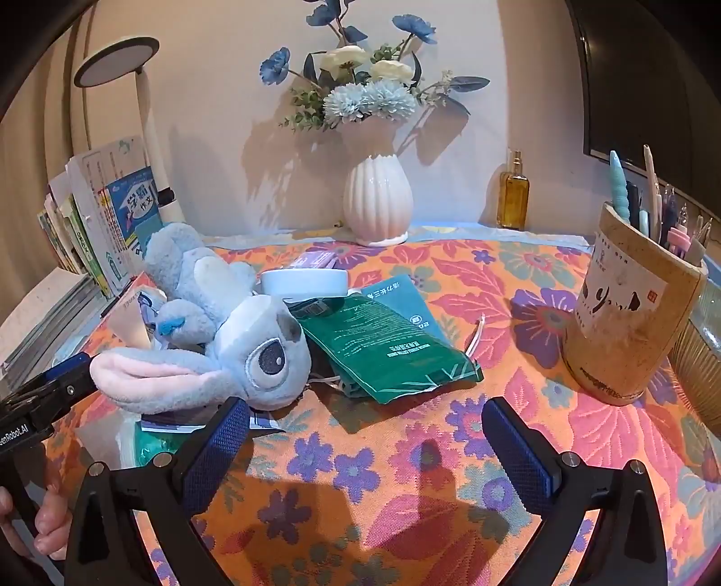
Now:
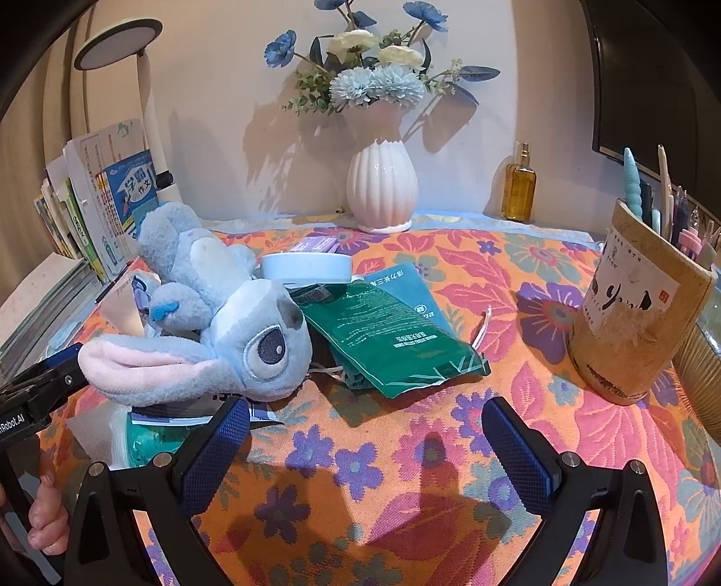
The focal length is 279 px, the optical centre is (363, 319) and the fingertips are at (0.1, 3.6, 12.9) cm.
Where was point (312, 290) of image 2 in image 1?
[311, 304]
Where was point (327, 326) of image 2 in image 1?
[325, 338]
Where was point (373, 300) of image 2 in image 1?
[369, 312]
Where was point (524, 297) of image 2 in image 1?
[518, 304]
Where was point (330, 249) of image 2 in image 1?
[329, 264]
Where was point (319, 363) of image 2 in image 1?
[318, 373]
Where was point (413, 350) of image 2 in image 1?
[407, 359]
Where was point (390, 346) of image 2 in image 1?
[383, 356]
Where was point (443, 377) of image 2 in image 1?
[435, 384]
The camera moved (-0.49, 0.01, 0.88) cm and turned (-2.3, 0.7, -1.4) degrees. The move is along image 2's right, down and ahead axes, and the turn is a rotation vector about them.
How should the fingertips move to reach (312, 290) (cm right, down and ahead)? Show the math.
In image 1: (311, 304)
Lens distortion: small
Without the rotation = (311, 304) rotated by (2.3, -0.7, 1.4) degrees = (308, 291)
Shift in x = 308 - 312 = -4 px, too small to triangulate
Depth by eye ≈ 20.9 cm
Right of the camera = (x - centre x) · depth / focal length = (312 - 363) · 20.9 / 279 = -3.8 cm
Down from the camera = (y - centre y) · depth / focal length = (290 - 319) · 20.9 / 279 = -2.2 cm
From the fingertips = (right, down, depth) - fingertips = (-3.8, -2.2, 20.9) - (0.1, 3.6, 12.9) = (-3.9, -5.8, 8.0) cm
Would closing now pinch that exact spot? no
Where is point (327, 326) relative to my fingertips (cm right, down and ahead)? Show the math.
In image 1: (325, 338)
Lens distortion: small
Without the rotation = (325, 338) rotated by (2.3, -0.7, 1.4) degrees = (321, 326)
Shift in x = 321 - 327 = -6 px, too small to triangulate
Depth by eye ≈ 17.7 cm
Right of the camera = (x - centre x) · depth / focal length = (327 - 363) · 17.7 / 279 = -2.3 cm
Down from the camera = (y - centre y) · depth / focal length = (326 - 319) · 17.7 / 279 = 0.4 cm
From the fingertips = (right, down, depth) - fingertips = (-2.3, 0.4, 17.7) - (0.1, 3.6, 12.9) = (-2.4, -3.2, 4.8) cm
Would closing now pinch that exact spot? no
